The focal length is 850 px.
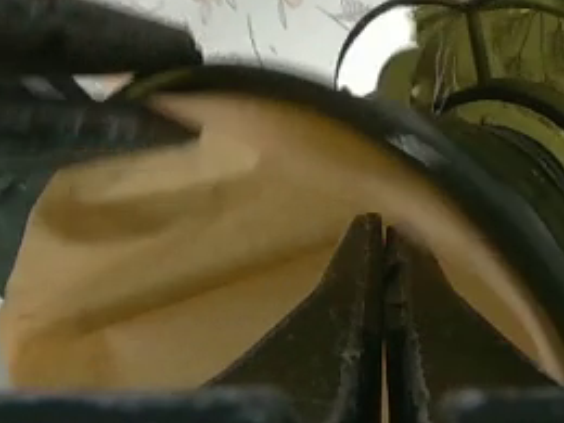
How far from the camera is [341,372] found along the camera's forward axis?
8.4 centimetres

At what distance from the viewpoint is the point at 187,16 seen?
0.376 meters

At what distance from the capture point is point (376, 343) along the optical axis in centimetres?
9.5

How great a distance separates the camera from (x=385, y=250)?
127 millimetres

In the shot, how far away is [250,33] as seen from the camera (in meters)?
0.363

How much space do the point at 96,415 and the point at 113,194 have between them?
0.126 metres

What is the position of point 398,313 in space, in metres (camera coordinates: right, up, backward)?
(0.014, -0.012, -0.102)

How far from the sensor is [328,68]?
13.83 inches

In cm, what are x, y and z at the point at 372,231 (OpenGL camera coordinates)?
(1.4, -0.3, -13.4)

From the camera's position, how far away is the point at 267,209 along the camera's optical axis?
0.490 feet

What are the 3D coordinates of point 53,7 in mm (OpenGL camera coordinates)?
(-25, 23, -96)

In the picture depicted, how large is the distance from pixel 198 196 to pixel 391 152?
0.038m

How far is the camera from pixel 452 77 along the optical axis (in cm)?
17.8

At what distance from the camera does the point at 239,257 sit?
0.155m

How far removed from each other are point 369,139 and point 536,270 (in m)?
0.033

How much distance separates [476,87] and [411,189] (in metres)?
0.052
